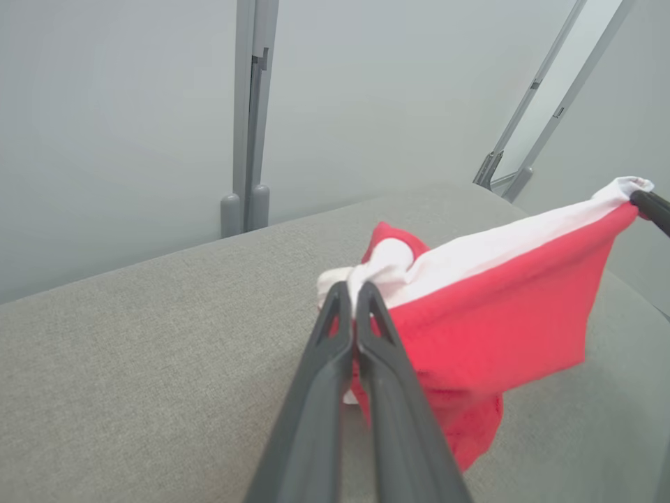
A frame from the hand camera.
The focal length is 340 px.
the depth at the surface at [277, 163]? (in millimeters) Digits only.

721

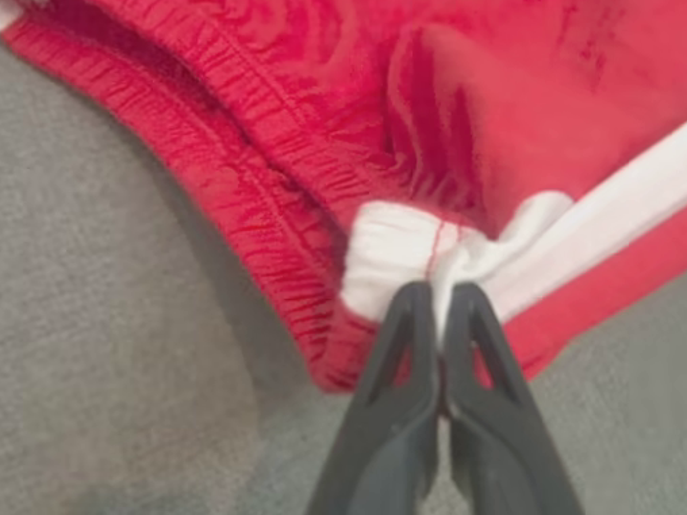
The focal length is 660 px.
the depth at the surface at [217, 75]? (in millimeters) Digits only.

191

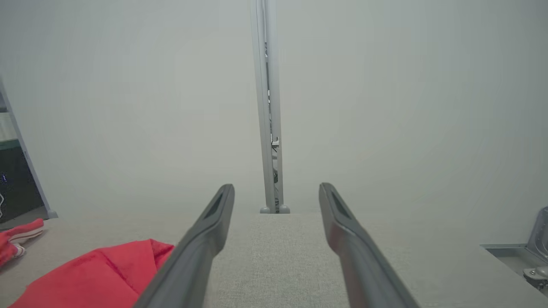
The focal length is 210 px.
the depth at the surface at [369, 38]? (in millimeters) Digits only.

598

